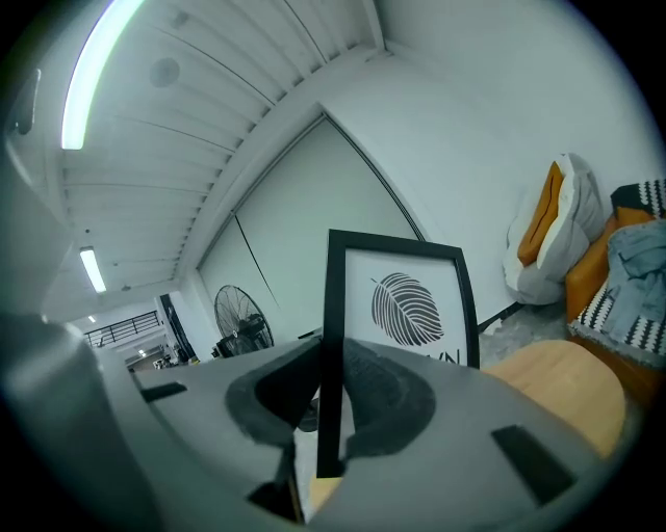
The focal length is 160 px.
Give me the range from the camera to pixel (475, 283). The camera is 36.4 in from pixel (475, 283).
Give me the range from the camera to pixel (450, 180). The camera is 35.1 in from pixel (450, 180).
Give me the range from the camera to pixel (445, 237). The camera is 38.3 in from pixel (445, 237).
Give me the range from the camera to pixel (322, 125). The camera is 53.8 in from pixel (322, 125).
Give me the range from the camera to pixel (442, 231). The camera is 38.4 in from pixel (442, 231).
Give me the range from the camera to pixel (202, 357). The camera is 112.1 in from pixel (202, 357).
